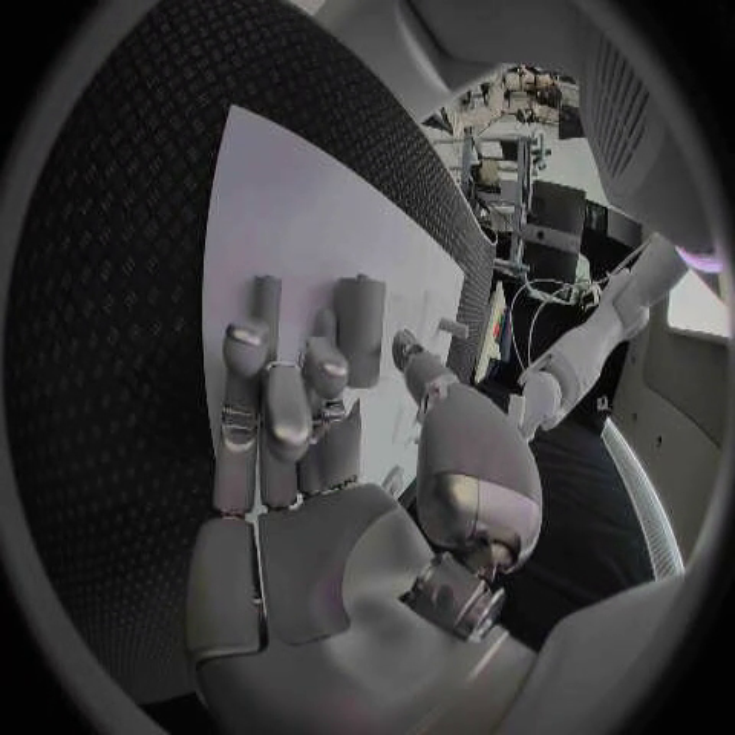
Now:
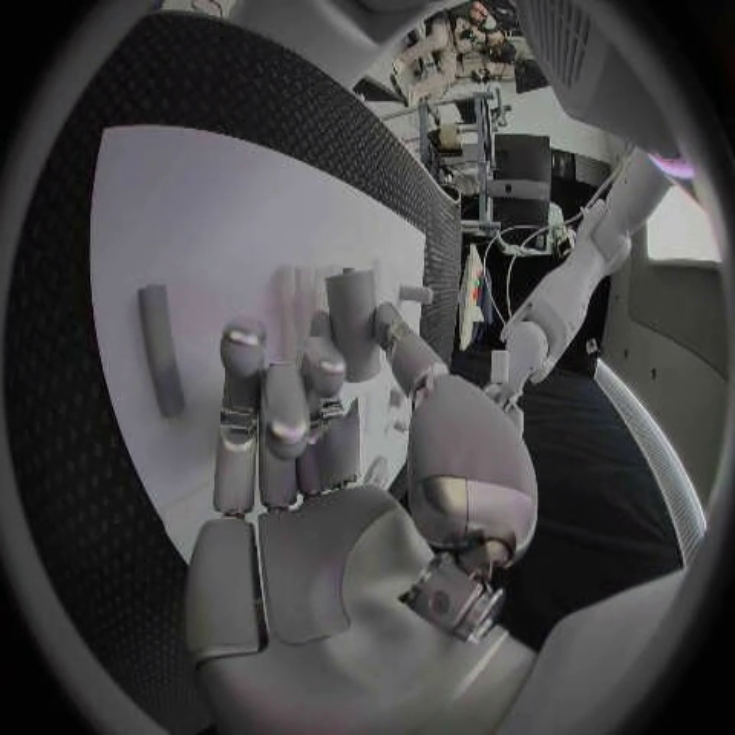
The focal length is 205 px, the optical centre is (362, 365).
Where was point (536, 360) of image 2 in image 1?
[549, 408]
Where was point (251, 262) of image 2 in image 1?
[339, 274]
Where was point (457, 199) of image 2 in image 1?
[494, 241]
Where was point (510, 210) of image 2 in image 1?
[540, 256]
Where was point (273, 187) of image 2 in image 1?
[362, 213]
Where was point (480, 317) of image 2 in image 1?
[497, 354]
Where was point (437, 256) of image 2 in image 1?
[470, 292]
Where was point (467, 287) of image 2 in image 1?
[489, 322]
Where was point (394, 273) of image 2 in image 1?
[436, 304]
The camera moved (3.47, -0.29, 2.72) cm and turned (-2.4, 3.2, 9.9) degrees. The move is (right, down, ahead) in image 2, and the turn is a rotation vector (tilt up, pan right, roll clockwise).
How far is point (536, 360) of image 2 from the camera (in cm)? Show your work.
Match in image 1: (549, 408)
Lens distortion: too large to triangulate
Estimated depth ≈ 28.7 cm
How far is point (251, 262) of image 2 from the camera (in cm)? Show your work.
Match in image 1: (339, 274)
Lens distortion: too large to triangulate
Estimated depth ≈ 11.0 cm
